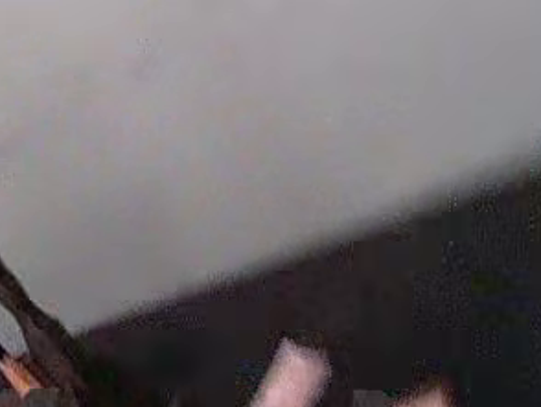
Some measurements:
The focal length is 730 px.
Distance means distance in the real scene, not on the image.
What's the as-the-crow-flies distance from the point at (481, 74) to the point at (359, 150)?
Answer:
Roughly 8.4 cm.
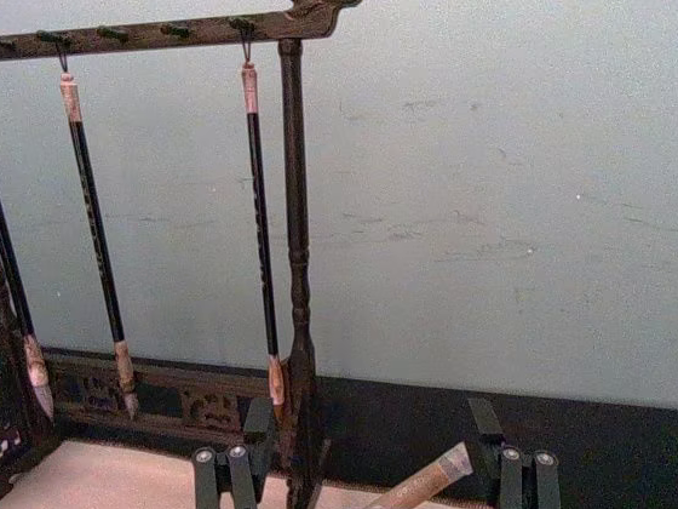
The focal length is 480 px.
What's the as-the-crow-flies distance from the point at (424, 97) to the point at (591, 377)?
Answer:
Roughly 31.9 cm.
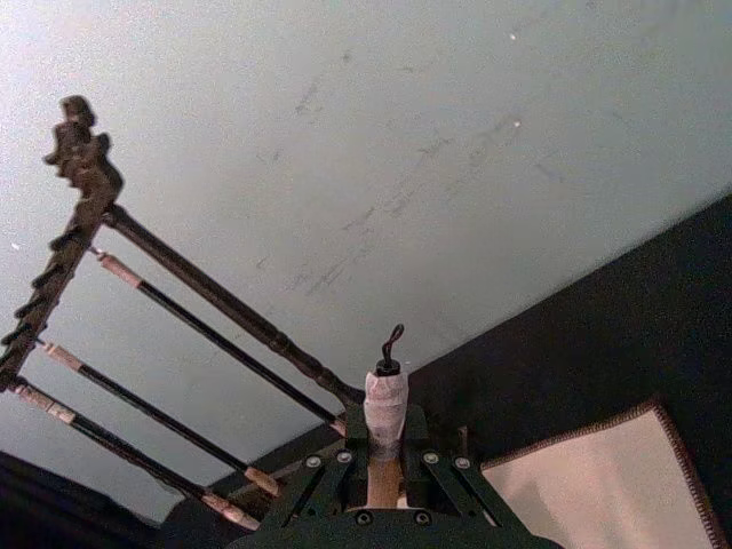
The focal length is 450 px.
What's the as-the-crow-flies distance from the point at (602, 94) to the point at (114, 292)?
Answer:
Roughly 55.9 cm.
